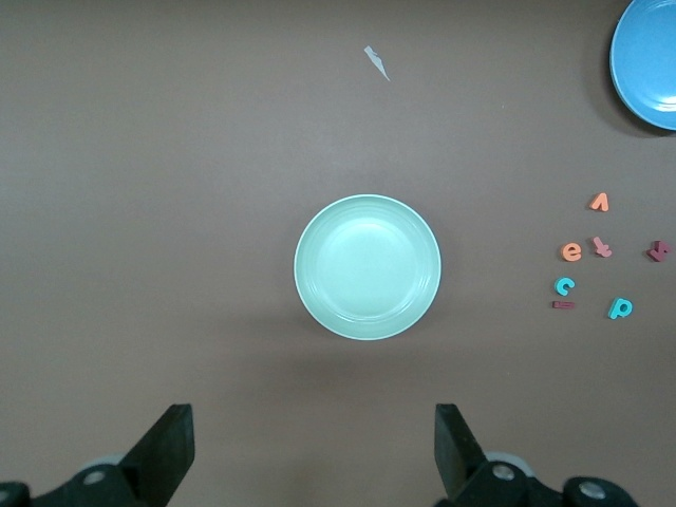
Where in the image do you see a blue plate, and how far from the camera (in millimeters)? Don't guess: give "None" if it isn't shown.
(650, 63), 541 mm

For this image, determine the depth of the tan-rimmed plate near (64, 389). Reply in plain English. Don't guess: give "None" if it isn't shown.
None

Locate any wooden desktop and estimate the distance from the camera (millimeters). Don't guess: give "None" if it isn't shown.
None

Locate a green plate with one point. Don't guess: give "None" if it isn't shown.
(367, 266)

